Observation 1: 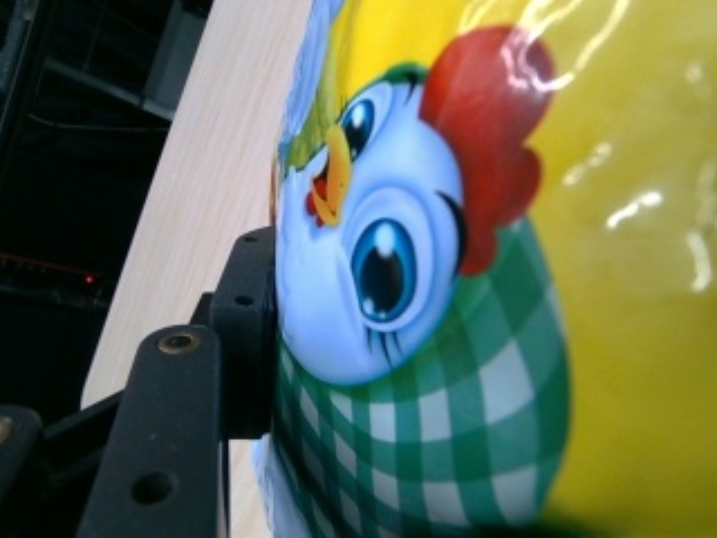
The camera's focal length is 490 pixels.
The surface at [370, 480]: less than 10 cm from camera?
Yep
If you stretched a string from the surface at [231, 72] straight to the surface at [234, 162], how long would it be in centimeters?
9.3 cm
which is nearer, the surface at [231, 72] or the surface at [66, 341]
The surface at [231, 72]
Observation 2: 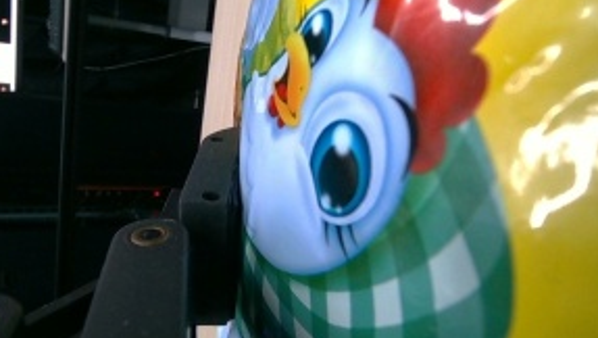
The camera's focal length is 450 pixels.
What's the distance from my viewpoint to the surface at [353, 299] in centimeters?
6.3 cm
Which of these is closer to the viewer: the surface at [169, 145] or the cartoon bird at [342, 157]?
The cartoon bird at [342, 157]
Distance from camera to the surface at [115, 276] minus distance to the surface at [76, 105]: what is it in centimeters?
-107.7 cm
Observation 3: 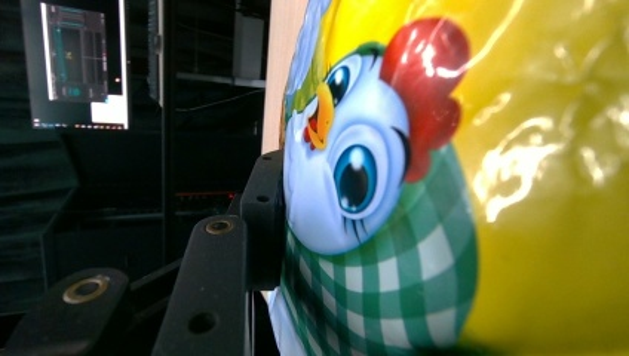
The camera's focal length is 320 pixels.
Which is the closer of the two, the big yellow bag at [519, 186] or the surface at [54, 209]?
The big yellow bag at [519, 186]
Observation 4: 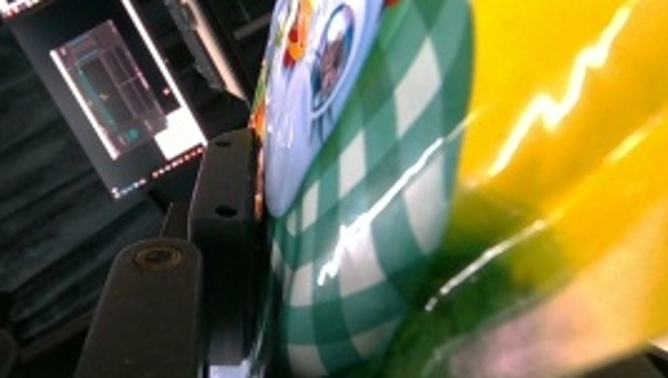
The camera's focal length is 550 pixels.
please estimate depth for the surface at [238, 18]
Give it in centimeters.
170.9 cm
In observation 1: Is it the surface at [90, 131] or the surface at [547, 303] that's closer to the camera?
The surface at [547, 303]
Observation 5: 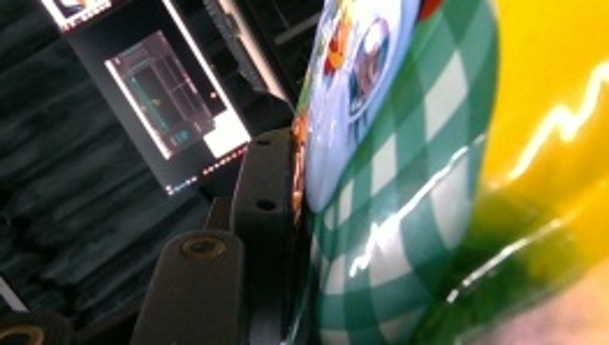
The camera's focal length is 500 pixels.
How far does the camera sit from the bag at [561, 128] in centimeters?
4.9 cm
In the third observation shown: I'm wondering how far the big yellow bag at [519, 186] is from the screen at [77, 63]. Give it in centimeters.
183.0 cm
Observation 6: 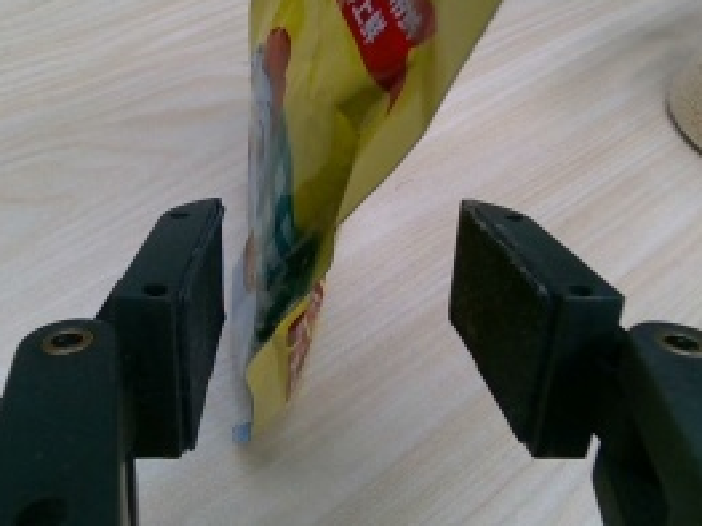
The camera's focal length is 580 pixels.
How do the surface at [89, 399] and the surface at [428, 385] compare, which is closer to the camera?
The surface at [89, 399]
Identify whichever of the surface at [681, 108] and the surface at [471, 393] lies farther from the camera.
The surface at [681, 108]
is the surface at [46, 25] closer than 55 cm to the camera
Yep
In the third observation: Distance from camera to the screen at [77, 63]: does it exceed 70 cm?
Yep
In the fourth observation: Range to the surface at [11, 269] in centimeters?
229.5 cm
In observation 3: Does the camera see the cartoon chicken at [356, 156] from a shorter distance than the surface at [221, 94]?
Yep
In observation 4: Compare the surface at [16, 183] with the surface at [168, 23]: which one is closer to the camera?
The surface at [168, 23]
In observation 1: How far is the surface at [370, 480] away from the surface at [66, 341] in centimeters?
181.7 cm
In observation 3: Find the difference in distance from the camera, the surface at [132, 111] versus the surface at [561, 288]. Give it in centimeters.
154.3 cm
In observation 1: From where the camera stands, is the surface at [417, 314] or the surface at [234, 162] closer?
The surface at [417, 314]
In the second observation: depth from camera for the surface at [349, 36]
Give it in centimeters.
6.2 cm
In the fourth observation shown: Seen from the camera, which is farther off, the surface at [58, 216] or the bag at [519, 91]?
The surface at [58, 216]
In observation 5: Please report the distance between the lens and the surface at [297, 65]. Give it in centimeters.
194.3 cm
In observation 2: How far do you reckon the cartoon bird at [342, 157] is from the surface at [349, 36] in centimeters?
1.6 cm
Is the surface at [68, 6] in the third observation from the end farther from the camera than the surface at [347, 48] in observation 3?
Yep
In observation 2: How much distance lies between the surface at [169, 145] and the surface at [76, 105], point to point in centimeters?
77.6 cm
